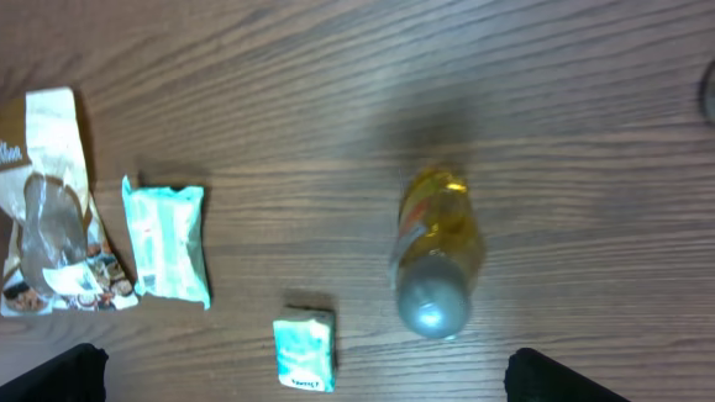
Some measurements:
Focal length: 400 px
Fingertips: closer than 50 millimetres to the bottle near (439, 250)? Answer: no
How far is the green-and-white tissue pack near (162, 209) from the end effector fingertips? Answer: 293 millimetres
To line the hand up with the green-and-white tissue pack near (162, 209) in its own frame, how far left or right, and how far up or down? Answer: left 137 millimetres; down 66 millimetres
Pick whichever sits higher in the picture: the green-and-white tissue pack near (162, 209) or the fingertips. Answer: the green-and-white tissue pack near (162, 209)
